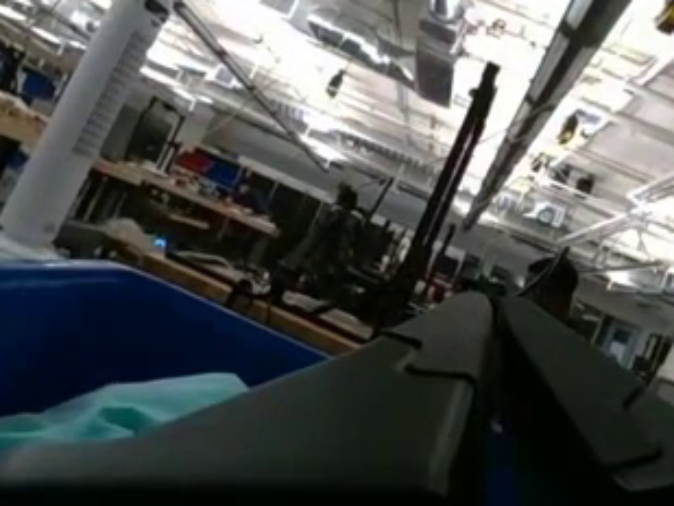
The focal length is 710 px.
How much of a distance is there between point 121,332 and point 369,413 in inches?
23.67

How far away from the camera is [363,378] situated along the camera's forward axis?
0.071 meters

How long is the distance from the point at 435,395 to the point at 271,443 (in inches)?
0.66

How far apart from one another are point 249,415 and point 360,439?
1.1 centimetres

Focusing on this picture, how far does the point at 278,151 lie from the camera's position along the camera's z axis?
4.824 metres

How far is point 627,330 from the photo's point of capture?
4472mm

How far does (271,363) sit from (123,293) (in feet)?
0.459

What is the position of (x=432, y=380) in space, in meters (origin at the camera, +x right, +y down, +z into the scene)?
(0.009, 0.012, 0.069)

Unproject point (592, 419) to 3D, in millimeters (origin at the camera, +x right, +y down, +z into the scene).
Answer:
(25, 16, 66)

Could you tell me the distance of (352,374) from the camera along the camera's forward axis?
72mm

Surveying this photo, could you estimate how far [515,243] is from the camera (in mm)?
4524

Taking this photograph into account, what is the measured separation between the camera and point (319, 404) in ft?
0.209

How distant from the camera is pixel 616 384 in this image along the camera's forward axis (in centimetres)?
7.2

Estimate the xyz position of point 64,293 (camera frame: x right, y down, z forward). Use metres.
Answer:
(-0.197, 0.029, 0.551)

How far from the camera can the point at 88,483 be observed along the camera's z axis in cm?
3.8

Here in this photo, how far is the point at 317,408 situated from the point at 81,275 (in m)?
0.549

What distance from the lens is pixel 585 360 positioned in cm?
7.9
